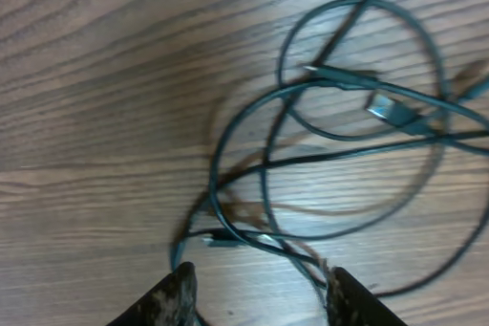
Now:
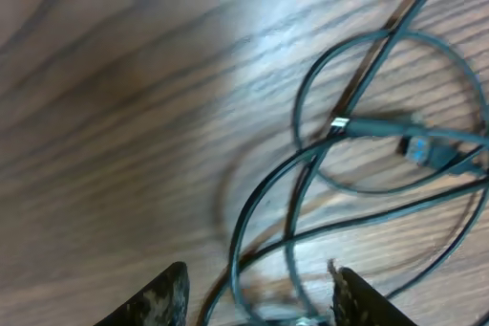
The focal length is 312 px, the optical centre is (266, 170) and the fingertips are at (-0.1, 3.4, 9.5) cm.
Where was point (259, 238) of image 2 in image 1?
[241, 163]
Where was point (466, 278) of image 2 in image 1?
[418, 235]
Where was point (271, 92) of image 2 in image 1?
[263, 39]
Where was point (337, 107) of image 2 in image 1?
[316, 61]
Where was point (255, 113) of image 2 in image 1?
[247, 55]
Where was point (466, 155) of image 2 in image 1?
[424, 117]
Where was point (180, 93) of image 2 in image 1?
[188, 29]
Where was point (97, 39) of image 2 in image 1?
out of view
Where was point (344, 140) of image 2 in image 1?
[317, 85]
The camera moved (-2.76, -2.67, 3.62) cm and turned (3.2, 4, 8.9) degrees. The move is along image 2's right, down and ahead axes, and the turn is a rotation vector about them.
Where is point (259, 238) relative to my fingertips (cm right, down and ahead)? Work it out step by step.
Match in image 1: (241, 163)
Lens distortion: small
Without the rotation = (241, 163) rotated by (-3.2, -4, -8.9) degrees = (220, 186)
Shift in y = 186 − 238 = -52 px
Pixels from centre = 186 − 170 = 16 px
Depth = (focal length × move down − pixels from centre × move ahead) ÷ shift = (312 × (-2.67) − 16 × 3.62) ÷ (-52) = (-833.04 − 57.92) ÷ (-52) = -890.96 ÷ (-52) = 17.1 cm
Right of the camera = (x − centre x) × depth ÷ focal length = (259 − 266) × 17.1 ÷ 312 = -0.4 cm
Down from the camera = (y − centre y) × depth ÷ focal length = (238 − 170) × 17.1 ÷ 312 = 3.7 cm
From the fingertips = (right, down, depth) − fingertips = (-0.4, 3.7, 17.1) − (-0.1, 3.4, 9.5) = (-0.3, 0.3, 7.6) cm
Would closing now pinch that exact spot? no
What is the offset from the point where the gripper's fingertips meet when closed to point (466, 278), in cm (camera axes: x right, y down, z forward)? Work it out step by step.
Match in image 1: (418, 235)
Lens distortion: small
Without the rotation = (418, 235) rotated by (-3.2, -4, -8.9) degrees = (403, 229)
Shift in x = 403 − 466 = -63 px
Pixels from centre = 403 − 266 = 137 px
Depth = (focal length × move right − pixels from centre × move ahead) ÷ shift = (312 × (-2.76) − 137 × 3.62) ÷ (-63) = (-861.12 − 495.94) ÷ (-63) = -1357.06 ÷ (-63) = 21.5 cm
Right of the camera ≈ 14.0 cm
Down from the camera ≈ 7.6 cm
From the fingertips = (right, down, depth) − fingertips = (14.0, 7.6, 21.5) − (-0.1, 3.4, 9.5) = (14.1, 4.2, 12.0) cm
Would closing now pinch that exact spot? no
